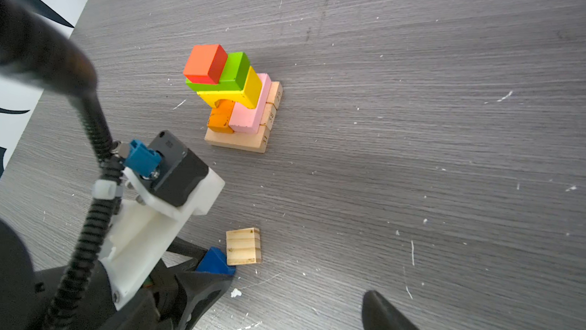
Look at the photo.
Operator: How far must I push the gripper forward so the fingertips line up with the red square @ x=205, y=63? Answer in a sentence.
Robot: In the gripper's forward direction, the gap from the tips to the red square @ x=205, y=63 measures 16.4 centimeters.
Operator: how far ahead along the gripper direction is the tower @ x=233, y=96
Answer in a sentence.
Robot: Ignoring sideways offset, the tower @ x=233, y=96 is ahead of the fingertips along the approach axis by 17.6 centimeters.
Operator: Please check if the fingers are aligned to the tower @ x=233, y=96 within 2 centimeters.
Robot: No.
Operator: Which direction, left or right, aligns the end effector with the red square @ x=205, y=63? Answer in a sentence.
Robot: The red square @ x=205, y=63 is positioned to the gripper's left.
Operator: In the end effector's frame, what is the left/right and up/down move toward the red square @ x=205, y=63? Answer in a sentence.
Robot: In the tool frame, pointing the fingers straight at the red square @ x=205, y=63 calls for a shift of 4.3 centimeters left and 6.6 centimeters up.
